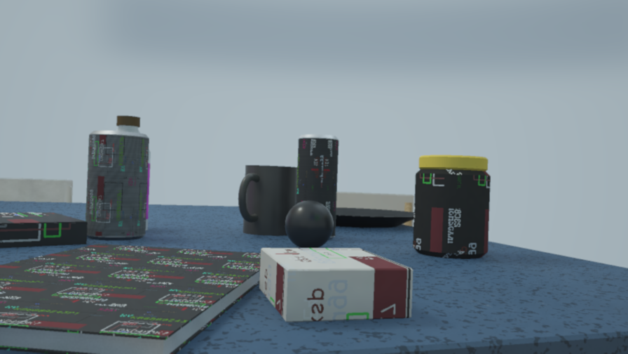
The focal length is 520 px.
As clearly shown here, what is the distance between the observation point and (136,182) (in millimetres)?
591

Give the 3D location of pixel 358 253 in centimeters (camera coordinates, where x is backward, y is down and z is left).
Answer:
(-34.4, 5.1, -2.9)

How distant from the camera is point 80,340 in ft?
0.701

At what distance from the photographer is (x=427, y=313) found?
0.305m

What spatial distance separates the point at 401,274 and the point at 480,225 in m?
0.280

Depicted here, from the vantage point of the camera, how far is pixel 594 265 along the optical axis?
0.535 metres

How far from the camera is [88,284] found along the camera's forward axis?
0.301 metres

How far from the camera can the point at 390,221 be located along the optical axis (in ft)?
2.817

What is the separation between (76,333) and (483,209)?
1.413 feet

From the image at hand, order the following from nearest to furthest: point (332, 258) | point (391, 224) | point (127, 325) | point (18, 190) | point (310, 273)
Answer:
point (127, 325)
point (310, 273)
point (332, 258)
point (391, 224)
point (18, 190)

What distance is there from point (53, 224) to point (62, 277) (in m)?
0.230

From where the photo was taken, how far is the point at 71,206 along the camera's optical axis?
43.91 inches

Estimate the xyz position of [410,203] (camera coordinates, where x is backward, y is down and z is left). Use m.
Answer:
(-1.962, 0.099, -0.363)

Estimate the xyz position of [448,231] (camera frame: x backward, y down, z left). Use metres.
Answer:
(-0.537, 0.056, -0.139)

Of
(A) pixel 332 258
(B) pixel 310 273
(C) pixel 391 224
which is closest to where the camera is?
(B) pixel 310 273

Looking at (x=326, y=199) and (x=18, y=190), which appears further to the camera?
(x=18, y=190)

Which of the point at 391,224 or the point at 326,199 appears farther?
the point at 391,224

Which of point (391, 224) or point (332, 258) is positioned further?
point (391, 224)

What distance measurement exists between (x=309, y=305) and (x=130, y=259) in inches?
7.07

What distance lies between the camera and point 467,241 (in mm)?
536

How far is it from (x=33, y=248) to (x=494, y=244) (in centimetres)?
54.3

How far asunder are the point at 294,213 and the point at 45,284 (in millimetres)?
290

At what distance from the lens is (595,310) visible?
32.9cm
